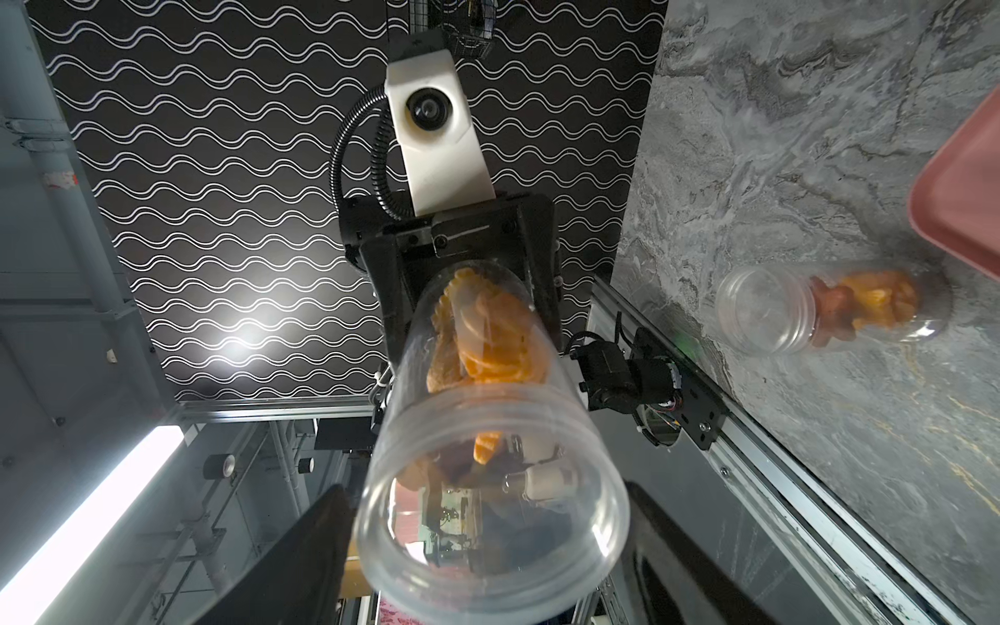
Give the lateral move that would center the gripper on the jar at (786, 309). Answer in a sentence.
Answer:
Laterally, the jar at (786, 309) lies away from the gripper tips by 0.198 m to the right.
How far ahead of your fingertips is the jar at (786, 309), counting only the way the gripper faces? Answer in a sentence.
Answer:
Projected onto the approach axis, the distance from the fingertips to the jar at (786, 309) comes to 0.145 m.
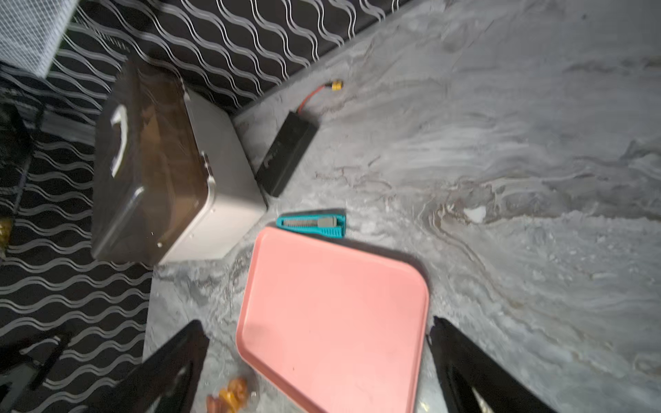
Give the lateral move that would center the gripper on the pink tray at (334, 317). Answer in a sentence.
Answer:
Laterally, the pink tray lies away from the gripper tips by 0.018 m to the right.
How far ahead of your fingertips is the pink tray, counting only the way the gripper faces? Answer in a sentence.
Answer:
Projected onto the approach axis, the distance from the fingertips to the pink tray comes to 0.167 m.
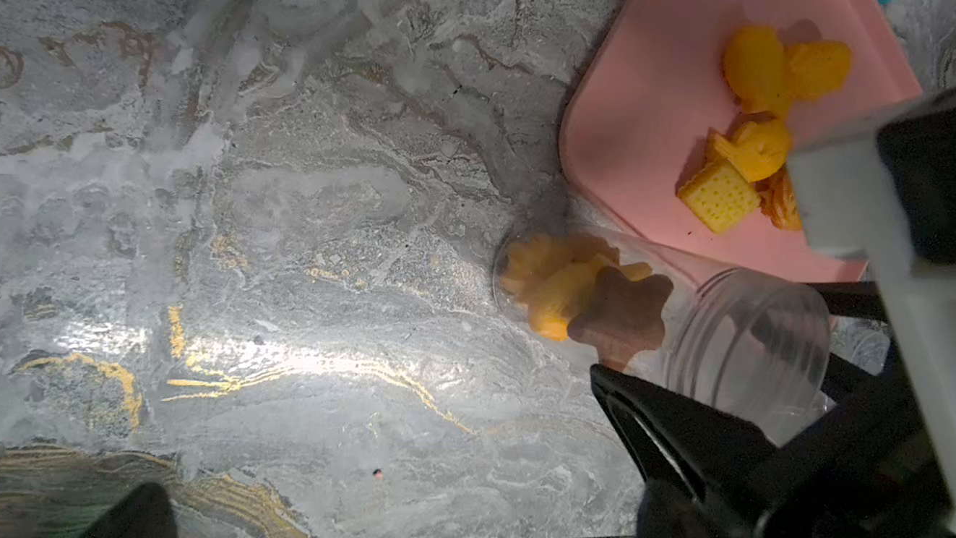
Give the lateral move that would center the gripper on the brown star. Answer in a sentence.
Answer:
Laterally, the brown star lies away from the gripper tips by 0.090 m to the right.
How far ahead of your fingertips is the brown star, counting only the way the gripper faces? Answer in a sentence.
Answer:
Projected onto the approach axis, the distance from the fingertips to the brown star comes to 0.113 m.
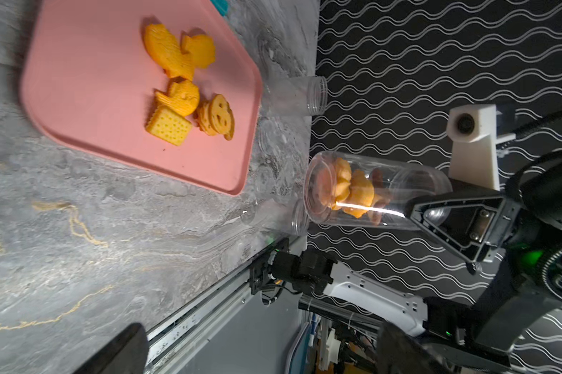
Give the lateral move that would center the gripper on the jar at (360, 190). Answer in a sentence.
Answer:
Laterally, the jar at (360, 190) lies away from the gripper tips by 0.091 m to the right.
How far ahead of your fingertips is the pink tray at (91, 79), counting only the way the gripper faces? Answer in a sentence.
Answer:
Projected onto the approach axis, the distance from the fingertips to the pink tray comes to 0.170 m.
